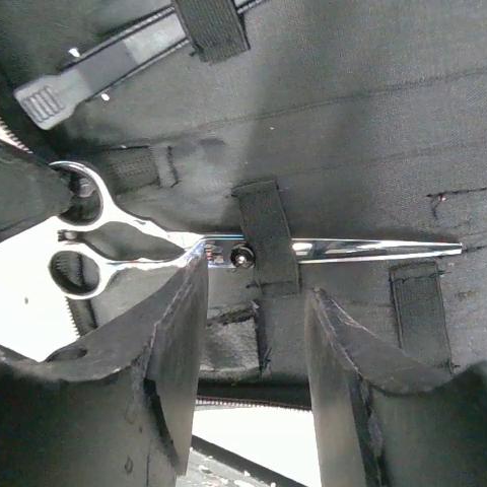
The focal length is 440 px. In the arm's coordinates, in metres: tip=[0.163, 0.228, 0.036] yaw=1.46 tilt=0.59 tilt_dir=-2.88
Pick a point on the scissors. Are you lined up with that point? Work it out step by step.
Scissors: at (226, 249)
Where the gripper would land: (273, 268)
Error right in the picture: about -0.018 m
Error up in the picture: about 0.007 m
Picture right, in the arm's axes = (cos(yaw), sin(yaw)) = (cos(1.46), sin(1.46)) = (0.111, 0.994)
Picture up, in the arm's axes = (-sin(yaw), cos(yaw)) = (-0.994, 0.111)
Move = error right * picture right + error up * picture up = -0.018 * (0.111, 0.994) + 0.007 * (-0.994, 0.111) = (-0.009, -0.017) m
Goal = tip + move = (0.163, 0.228) + (-0.009, -0.017) = (0.154, 0.211) m
Length of the move = sqrt((-0.009)^2 + (-0.017)^2) = 0.019 m
Lined up (within 0.02 m)? 0.019 < 0.02, so yes
